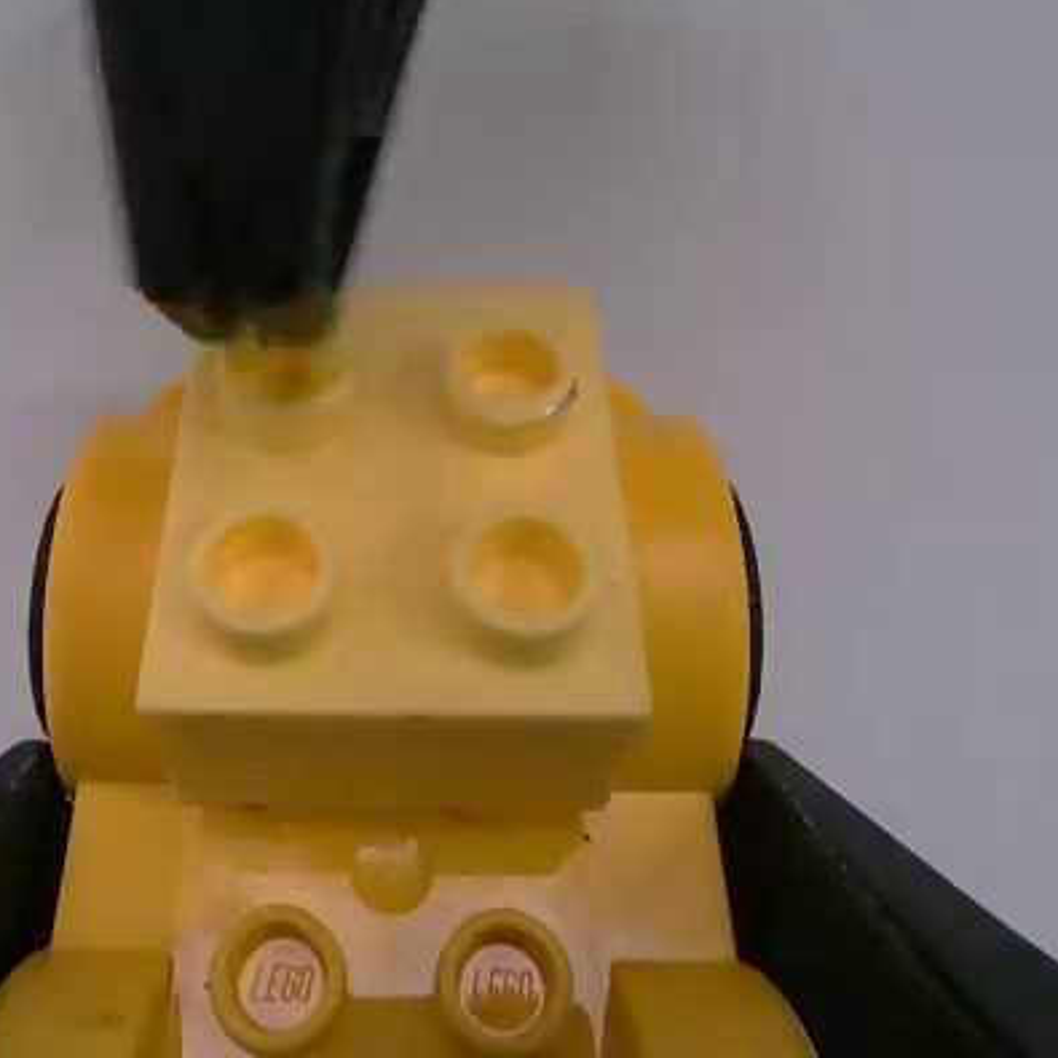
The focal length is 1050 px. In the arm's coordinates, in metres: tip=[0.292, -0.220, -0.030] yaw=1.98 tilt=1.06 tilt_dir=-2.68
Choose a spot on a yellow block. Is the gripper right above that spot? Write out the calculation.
Yellow block: pixel (392, 628)
Going straight down, the gripper lands at: (381, 804)
Gap right in the picture ≈ 0.003 m
Gap up in the picture ≈ 0.003 m
Picture right, in the arm's axes = (cos(yaw), sin(yaw)) = (cos(1.98), sin(1.98)) = (-0.398, 0.917)
Picture up, in the arm's axes = (-sin(yaw), cos(yaw)) = (-0.917, -0.398)
Move = gap right * picture right + gap up * picture up = 0.003 * (-0.398, 0.917) + 0.003 * (-0.917, -0.398) = (-0.004, 0.002) m
New position = tip + move = (0.292, -0.220) + (-0.004, 0.002) = (0.288, -0.218) m
Length of the move = sqrt((-0.004)^2 + 0.002^2) = 0.004 m
Lined up (within 0.02 m)? 0.004 < 0.02, so yes
